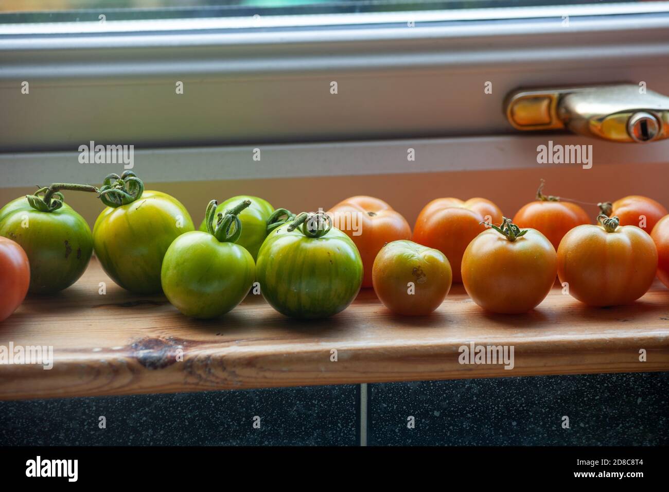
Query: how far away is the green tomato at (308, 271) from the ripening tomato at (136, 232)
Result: 11.9 cm.
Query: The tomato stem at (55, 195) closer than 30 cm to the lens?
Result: No.
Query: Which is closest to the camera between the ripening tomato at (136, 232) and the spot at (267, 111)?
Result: The ripening tomato at (136, 232).
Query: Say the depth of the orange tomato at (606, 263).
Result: 63.6 cm.
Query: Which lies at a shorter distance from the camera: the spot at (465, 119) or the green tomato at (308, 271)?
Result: The green tomato at (308, 271).
